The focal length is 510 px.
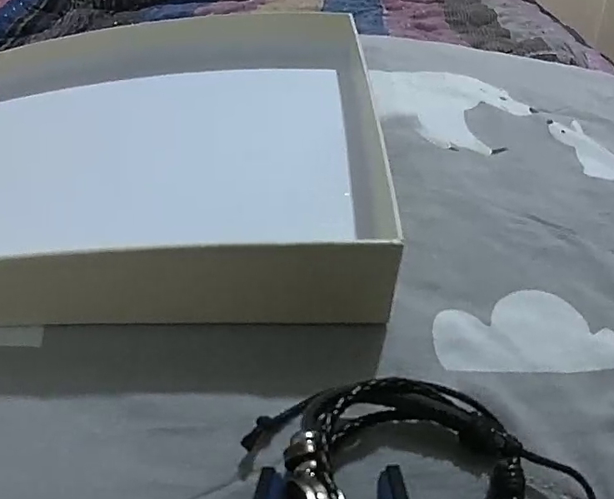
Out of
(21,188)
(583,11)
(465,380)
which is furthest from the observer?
(583,11)

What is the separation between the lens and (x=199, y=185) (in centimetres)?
22.3

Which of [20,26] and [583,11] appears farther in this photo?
[583,11]

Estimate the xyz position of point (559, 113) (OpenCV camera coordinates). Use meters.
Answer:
(0.154, -0.091, 0.285)

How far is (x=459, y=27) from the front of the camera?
3.689ft

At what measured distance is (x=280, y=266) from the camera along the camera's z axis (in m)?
0.145

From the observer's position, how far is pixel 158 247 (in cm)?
13.9

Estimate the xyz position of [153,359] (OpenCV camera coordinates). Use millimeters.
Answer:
(-48, 33, 152)

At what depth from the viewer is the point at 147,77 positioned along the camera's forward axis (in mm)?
327

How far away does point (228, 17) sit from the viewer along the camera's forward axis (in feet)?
1.039

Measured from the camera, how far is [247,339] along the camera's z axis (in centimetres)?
15.8

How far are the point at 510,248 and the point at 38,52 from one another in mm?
332

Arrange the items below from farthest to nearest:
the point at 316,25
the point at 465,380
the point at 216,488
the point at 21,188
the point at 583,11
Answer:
the point at 583,11
the point at 316,25
the point at 21,188
the point at 465,380
the point at 216,488

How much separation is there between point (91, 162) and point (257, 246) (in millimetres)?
150

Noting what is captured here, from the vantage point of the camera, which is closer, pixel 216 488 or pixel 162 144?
pixel 216 488

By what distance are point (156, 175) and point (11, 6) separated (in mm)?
1626

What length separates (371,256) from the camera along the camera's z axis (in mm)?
142

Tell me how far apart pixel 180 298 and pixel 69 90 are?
252 mm

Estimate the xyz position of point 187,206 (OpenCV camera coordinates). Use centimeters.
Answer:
(-5.0, -1.9, 21.1)

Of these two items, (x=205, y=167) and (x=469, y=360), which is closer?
(x=469, y=360)

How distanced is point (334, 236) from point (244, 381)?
7.1 cm

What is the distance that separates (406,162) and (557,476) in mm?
155

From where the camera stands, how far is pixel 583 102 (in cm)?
30.5
